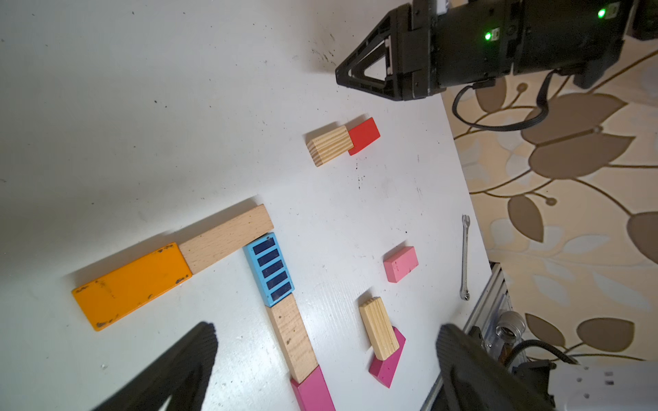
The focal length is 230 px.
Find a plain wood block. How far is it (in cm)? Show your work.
Pixel: (226, 238)
Edge pixels: (220, 224), (234, 251)
Size in pixels = √((234 - 220)² + (251 - 224)²) = 30 px
Actual size ≈ 2.4 cm
Depth = focal length · actual size / size in pixels = 230 · 2.4 / 30 = 18.4 cm
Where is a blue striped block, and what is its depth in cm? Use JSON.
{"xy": [271, 268], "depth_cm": 21.2}
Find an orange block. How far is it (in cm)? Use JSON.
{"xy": [131, 284], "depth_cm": 15.2}
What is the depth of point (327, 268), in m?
0.265
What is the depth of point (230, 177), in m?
0.214
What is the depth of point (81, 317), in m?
0.146
